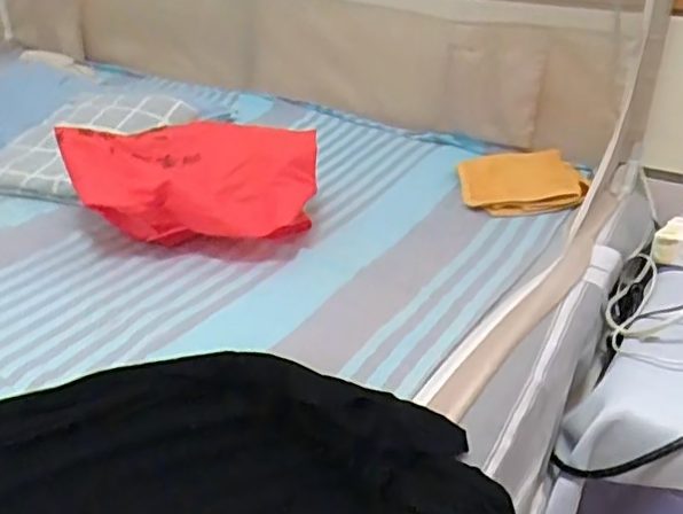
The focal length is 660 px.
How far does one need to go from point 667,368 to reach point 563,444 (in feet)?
0.58

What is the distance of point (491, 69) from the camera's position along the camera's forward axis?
115.6 cm

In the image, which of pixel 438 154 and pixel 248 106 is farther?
pixel 248 106

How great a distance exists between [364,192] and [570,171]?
1.140 ft

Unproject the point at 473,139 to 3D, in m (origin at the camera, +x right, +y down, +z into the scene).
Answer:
(0.256, -0.227, 1.284)

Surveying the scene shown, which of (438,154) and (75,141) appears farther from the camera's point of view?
(438,154)

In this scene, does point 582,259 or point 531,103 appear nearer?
point 582,259

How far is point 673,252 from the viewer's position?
105.7cm

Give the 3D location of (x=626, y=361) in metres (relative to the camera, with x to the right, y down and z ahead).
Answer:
(0.358, 0.132, 0.833)

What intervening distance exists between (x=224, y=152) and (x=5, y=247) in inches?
13.64

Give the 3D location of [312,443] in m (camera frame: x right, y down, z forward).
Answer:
(-0.025, 0.162, 0.576)

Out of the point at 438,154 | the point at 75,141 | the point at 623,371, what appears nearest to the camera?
the point at 623,371

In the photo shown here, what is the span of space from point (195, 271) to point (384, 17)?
0.67m

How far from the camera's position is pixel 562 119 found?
118.0 cm

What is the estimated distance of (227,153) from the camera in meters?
0.94

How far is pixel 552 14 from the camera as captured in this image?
115.6cm

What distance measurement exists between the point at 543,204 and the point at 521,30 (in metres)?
0.33

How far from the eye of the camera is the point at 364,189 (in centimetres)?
116.0

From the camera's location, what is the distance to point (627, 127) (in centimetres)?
116.3

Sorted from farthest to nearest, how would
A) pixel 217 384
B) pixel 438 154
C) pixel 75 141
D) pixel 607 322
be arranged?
pixel 438 154 > pixel 607 322 > pixel 75 141 > pixel 217 384

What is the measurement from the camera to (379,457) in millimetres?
575

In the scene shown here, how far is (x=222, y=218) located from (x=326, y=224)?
0.674ft

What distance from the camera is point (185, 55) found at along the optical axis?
1663 millimetres
